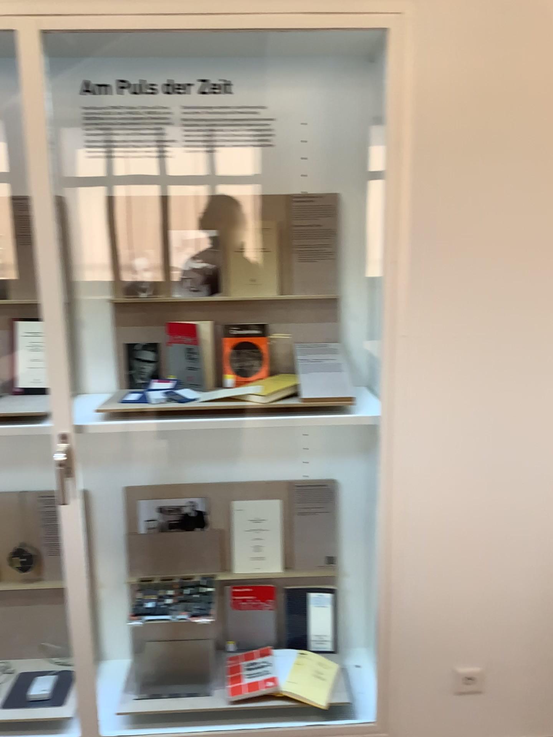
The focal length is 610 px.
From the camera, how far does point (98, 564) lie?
2.09 meters

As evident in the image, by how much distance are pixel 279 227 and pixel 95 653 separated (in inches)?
60.6

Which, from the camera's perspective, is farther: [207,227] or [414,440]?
[207,227]

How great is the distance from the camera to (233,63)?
70.6 inches

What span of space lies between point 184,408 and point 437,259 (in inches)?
31.3

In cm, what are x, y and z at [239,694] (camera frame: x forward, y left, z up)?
(189, 11, -103)

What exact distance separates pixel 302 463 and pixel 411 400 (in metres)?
0.56

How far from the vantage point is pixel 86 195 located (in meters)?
1.87

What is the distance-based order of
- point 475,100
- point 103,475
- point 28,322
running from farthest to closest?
1. point 103,475
2. point 28,322
3. point 475,100

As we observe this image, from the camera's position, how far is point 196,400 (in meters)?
1.73

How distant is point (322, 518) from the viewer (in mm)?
2090

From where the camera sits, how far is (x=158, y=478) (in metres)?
2.07

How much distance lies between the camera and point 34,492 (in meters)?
2.01

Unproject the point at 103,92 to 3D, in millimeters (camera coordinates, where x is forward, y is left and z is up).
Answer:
(1820, 511, 799)

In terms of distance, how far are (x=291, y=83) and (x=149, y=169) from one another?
0.50m

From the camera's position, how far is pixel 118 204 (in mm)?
1882

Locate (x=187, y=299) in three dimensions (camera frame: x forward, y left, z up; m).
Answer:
(1.92, 0.28, 0.19)

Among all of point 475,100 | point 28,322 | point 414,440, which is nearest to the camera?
point 475,100

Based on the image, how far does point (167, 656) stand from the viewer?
2.17m

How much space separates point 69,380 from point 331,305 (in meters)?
0.88

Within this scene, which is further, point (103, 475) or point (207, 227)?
point (103, 475)

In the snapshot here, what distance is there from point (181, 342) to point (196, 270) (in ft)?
0.77

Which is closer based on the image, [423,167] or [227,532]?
[423,167]
